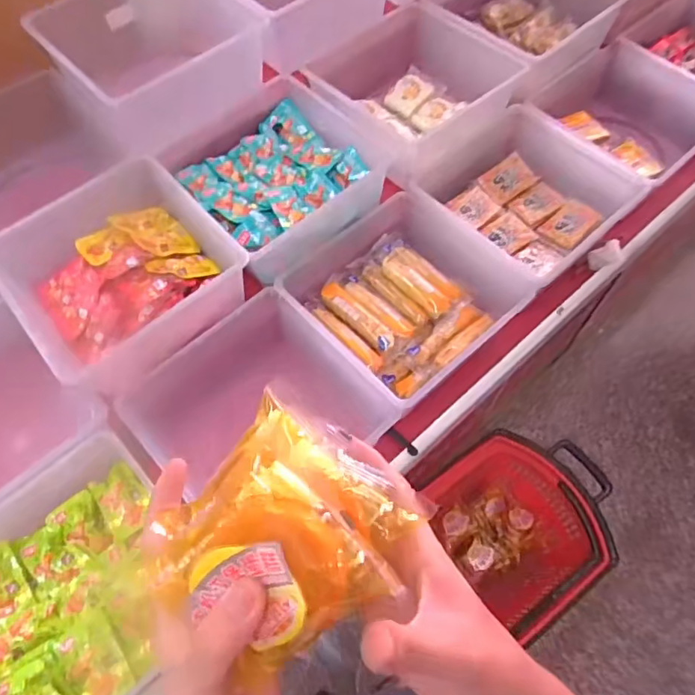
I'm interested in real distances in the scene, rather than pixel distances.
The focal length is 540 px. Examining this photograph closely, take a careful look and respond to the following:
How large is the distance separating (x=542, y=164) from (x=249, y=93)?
0.56m

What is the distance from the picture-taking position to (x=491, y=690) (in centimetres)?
26.3

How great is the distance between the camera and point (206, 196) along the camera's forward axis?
2.907ft

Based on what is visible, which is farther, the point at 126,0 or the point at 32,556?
the point at 126,0

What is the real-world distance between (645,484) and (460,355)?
3.497 feet

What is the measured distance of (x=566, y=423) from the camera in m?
1.58

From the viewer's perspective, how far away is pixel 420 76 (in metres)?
1.09

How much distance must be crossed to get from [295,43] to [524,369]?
1098 mm

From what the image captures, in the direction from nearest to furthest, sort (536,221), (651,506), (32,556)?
1. (32,556)
2. (536,221)
3. (651,506)

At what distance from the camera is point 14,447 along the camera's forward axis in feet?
2.95

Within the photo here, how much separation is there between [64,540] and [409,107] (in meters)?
0.94

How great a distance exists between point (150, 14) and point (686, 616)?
185.9 cm

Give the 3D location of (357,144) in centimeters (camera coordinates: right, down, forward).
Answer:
(1.6, -33.9, 90.1)

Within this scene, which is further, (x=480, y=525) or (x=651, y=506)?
(x=651, y=506)

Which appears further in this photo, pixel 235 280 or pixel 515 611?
pixel 515 611

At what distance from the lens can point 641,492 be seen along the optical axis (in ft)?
4.98

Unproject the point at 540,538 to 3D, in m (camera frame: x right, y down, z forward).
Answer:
(0.466, 0.461, 1.295)

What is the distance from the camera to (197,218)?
0.82 metres

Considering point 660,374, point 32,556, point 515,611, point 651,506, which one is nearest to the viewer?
point 32,556

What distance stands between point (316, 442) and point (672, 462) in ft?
5.38

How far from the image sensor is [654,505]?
1506 mm

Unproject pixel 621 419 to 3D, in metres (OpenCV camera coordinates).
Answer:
(0.819, 0.215, 1.606)

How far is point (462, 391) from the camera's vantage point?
873 millimetres
